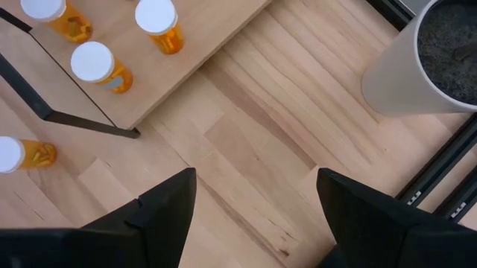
[request] Seen from the wrist camera, if the gripper carried a box over to the orange medicine bottle seen at (156, 14), which way would the gripper move, left or right?
[reply] left
[request] If you stood behind the camera looking the way it points, which hand would be on the side of the white plant pot seen at (401, 93): left or right?
[reply] right
